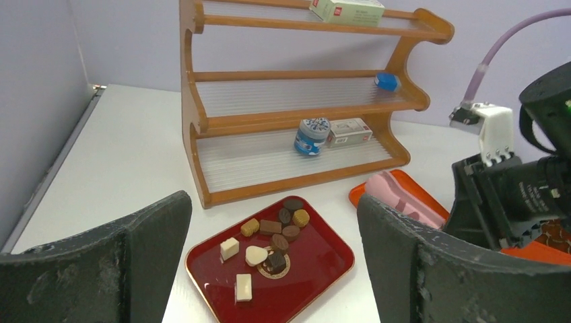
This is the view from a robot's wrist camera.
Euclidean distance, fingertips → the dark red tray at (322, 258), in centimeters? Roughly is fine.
The fingertips are 38 cm from the dark red tray at (322, 258).
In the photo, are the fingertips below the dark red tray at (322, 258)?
No.
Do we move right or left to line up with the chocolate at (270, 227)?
That's left.
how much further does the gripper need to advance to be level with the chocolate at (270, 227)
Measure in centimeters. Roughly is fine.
15 cm ahead.
